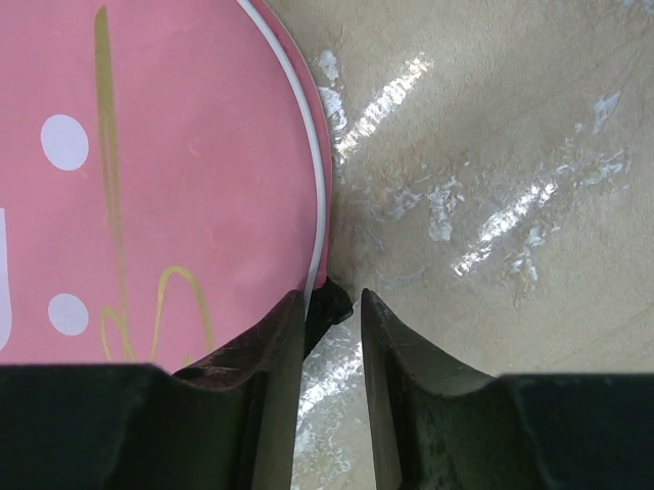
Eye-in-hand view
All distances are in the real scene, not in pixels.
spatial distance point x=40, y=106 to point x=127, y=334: 9.9 centimetres
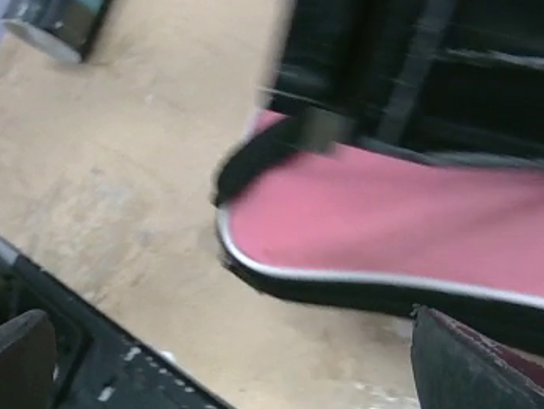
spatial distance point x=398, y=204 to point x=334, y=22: 13.9 centimetres
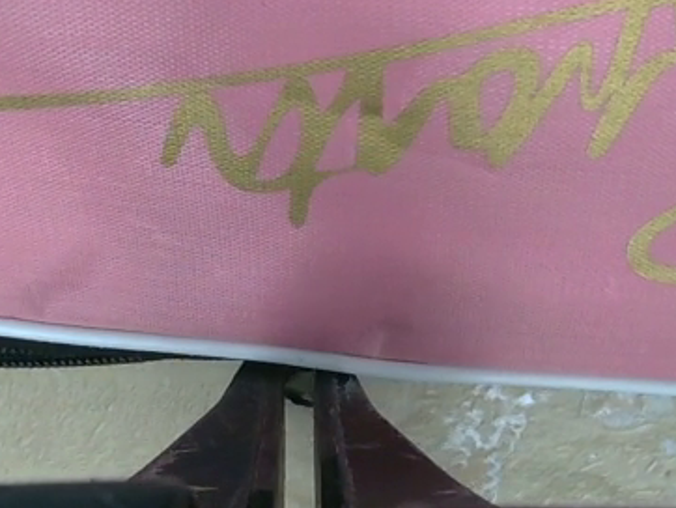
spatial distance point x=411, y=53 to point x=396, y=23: 0.5 centimetres
